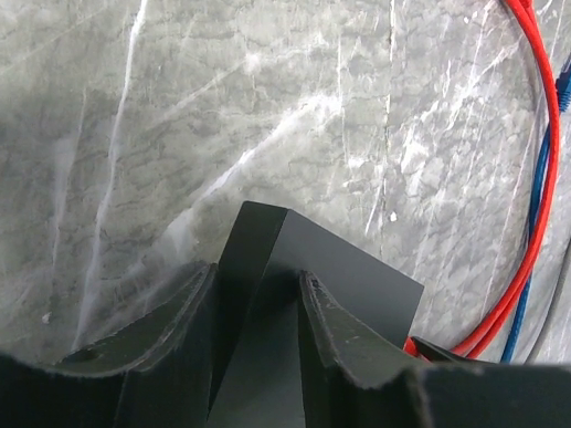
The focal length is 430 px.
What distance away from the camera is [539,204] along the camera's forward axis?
34.9cm

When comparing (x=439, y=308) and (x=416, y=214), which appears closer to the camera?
(x=416, y=214)

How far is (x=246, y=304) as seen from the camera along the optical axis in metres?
0.14

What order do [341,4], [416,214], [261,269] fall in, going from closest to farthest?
[261,269] < [341,4] < [416,214]

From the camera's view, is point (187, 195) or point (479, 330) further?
point (479, 330)

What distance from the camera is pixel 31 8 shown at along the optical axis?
0.11 meters

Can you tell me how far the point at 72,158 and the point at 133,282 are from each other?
42 mm

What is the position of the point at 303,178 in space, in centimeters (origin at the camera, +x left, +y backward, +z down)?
(-0.7, -18.0, -1.4)

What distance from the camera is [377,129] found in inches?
8.17

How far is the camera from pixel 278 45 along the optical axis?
0.535 ft

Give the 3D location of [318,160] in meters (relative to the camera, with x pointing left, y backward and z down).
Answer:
(-0.014, -0.185, -0.022)

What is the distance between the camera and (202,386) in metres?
0.11

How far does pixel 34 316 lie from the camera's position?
0.12 meters

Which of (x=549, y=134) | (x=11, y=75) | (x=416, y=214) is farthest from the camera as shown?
(x=549, y=134)

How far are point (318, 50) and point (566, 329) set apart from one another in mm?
454

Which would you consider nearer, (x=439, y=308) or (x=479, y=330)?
(x=439, y=308)

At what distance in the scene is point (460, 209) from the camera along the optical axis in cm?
27.1

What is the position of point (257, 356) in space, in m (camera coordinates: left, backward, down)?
(0.009, -0.141, 0.047)

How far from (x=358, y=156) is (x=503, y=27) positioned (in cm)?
15.7

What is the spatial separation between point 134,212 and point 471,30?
0.22 meters

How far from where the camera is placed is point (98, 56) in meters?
0.12

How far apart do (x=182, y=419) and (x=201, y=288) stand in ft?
0.12

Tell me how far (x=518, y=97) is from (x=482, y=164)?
0.06 metres
